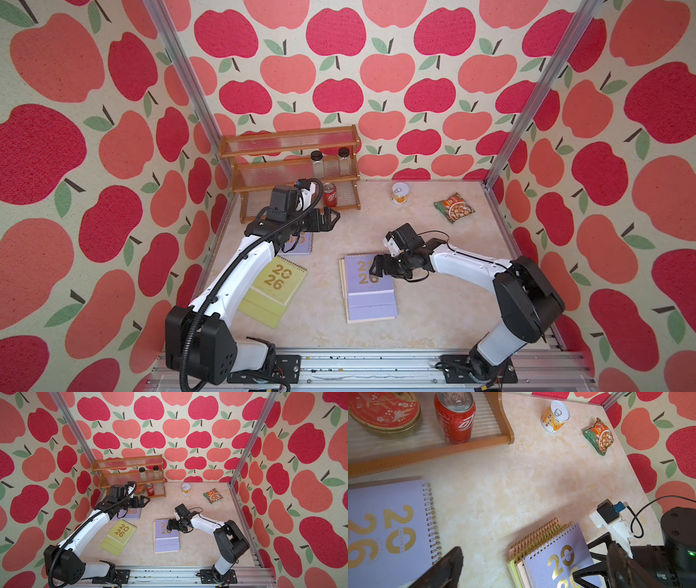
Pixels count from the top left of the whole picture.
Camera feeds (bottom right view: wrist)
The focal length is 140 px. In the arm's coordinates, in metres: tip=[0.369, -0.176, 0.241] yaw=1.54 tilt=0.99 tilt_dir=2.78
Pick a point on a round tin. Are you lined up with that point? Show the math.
Round tin: at (382, 404)
Spot straight below the gripper: (482, 547)
Gap right in the picture: about -0.205 m
Gap up in the picture: about 0.210 m
Picture right, in the arm's axes = (cos(yaw), sin(yaw)) = (cos(1.54), sin(1.54)) = (0.031, 1.000)
Picture up, in the arm's axes = (-sin(yaw), cos(yaw)) = (-1.000, 0.031)
Move = gap right * picture right + gap up * picture up = -0.205 * (0.031, 1.000) + 0.210 * (-1.000, 0.031) = (-0.216, -0.198) m
Goal = tip + move = (0.369, -0.176) + (-0.216, -0.198) = (0.153, -0.374) m
Distance to move = sqrt((-0.216)^2 + (-0.198)^2) = 0.293 m
Lined up (within 0.02 m)? 0.293 >= 0.02, so no
